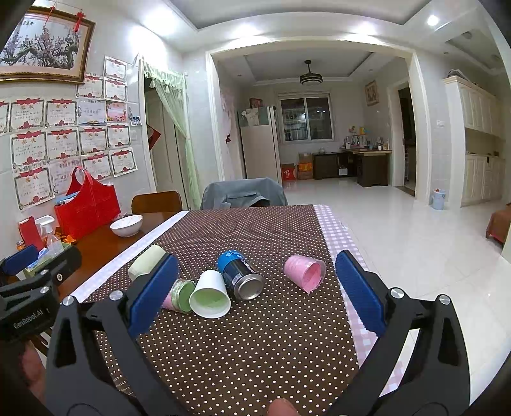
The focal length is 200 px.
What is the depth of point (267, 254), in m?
0.526
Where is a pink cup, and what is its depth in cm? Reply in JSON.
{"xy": [303, 271], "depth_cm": 35.4}
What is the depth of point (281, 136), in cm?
507.1
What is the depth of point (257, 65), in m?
3.321
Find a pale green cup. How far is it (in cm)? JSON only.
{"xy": [147, 260], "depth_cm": 41.2}
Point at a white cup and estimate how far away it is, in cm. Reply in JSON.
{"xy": [210, 296], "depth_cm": 33.3}
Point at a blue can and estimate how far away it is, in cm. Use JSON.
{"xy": [239, 275], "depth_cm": 35.9}
